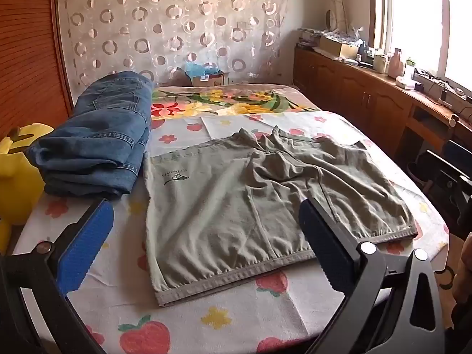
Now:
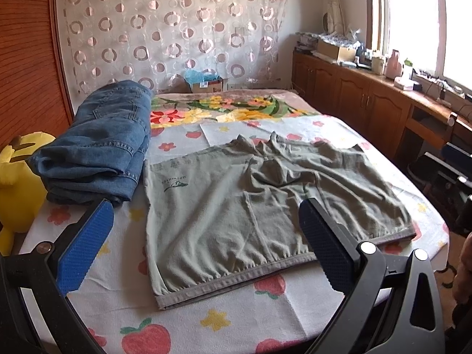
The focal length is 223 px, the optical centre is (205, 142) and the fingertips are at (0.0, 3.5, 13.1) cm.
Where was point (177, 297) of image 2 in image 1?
[178, 294]
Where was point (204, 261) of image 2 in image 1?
[205, 256]
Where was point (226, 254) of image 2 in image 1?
[227, 249]
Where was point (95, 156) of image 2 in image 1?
[94, 147]
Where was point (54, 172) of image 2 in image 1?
[52, 164]
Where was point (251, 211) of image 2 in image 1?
[253, 206]
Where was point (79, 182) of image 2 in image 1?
[77, 174]
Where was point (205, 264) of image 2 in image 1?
[206, 260]
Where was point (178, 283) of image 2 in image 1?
[178, 279]
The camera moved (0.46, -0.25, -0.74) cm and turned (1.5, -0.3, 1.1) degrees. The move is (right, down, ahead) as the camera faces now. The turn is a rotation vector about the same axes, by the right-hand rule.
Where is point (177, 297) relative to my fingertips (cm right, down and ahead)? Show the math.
Match in image 1: (178, 294)
Lens distortion: too large to triangulate
Depth ≈ 18.4 cm
Right of the camera ≈ -2.7 cm
Down from the camera ≈ 15.7 cm
Offset = (right, down, depth) - fingertips = (-2.7, 15.7, 18.4) - (0.0, 3.5, 13.1) = (-2.7, 12.2, 5.3) cm
Would the fingertips close on that exact spot? no
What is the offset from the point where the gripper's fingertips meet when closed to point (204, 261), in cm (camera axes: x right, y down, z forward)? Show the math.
Match in image 1: (205, 256)
Lens distortion: too large to triangulate
Depth ≈ 22.6 cm
Right of the camera ≈ -0.1 cm
Down from the camera ≈ 13.4 cm
Offset = (right, down, depth) - fingertips = (-0.1, 13.4, 22.6) - (0.0, 3.5, 13.1) = (-0.1, 9.9, 9.5) cm
Would the fingertips close on that exact spot? no
